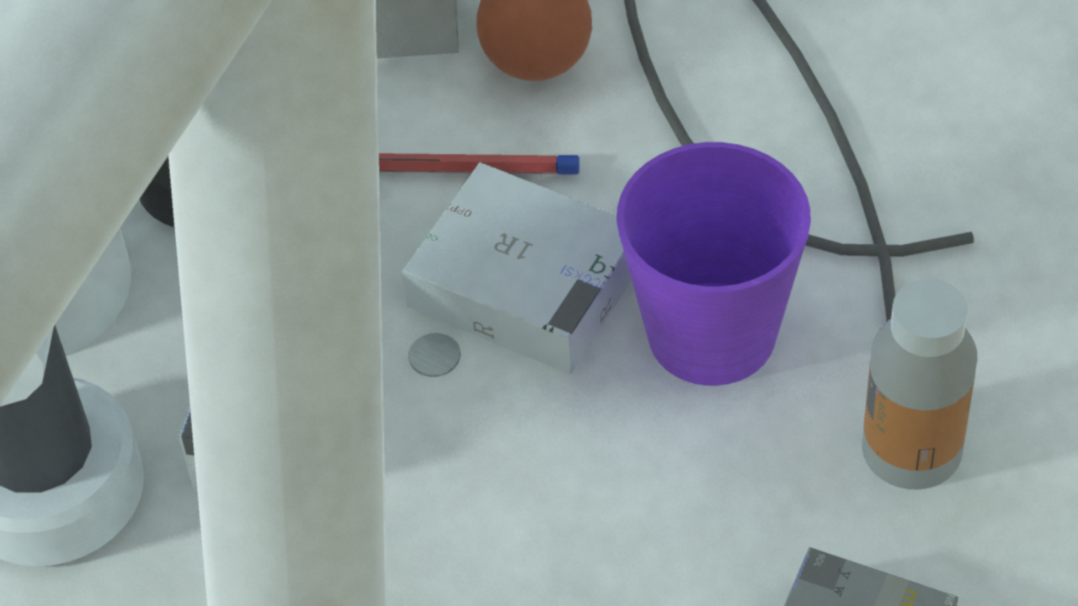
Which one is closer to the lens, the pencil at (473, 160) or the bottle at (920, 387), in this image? bottle
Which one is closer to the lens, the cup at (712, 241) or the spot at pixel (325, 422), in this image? spot at pixel (325, 422)
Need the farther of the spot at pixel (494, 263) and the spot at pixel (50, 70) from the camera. spot at pixel (494, 263)
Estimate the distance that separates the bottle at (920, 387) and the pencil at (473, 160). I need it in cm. 27.3
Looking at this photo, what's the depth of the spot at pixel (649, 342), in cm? 111.9
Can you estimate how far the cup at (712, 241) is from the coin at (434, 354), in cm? 13.6
